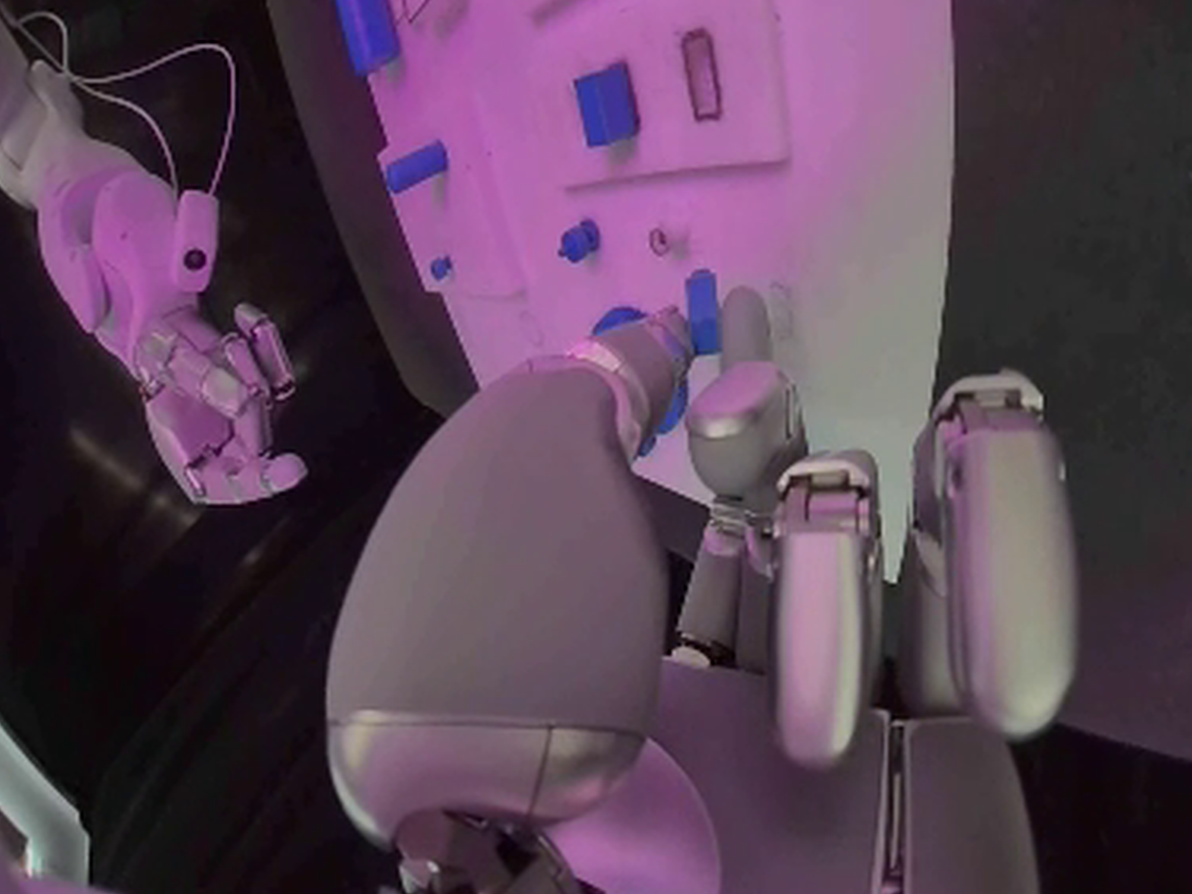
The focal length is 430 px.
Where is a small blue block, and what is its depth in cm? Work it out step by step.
Position in the image: (607, 109)
Endpoints: (600, 71), (614, 139)
Span in pixels = sqrt((614 - 600)**2 + (139 - 71)**2) = 69 px
Real span ~ 2.1 cm
Depth = focal length * real span / span in pixels = 430 * 2.1 / 69 = 13.1 cm
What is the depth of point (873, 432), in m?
0.166
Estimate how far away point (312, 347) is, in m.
0.912
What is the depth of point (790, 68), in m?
0.117
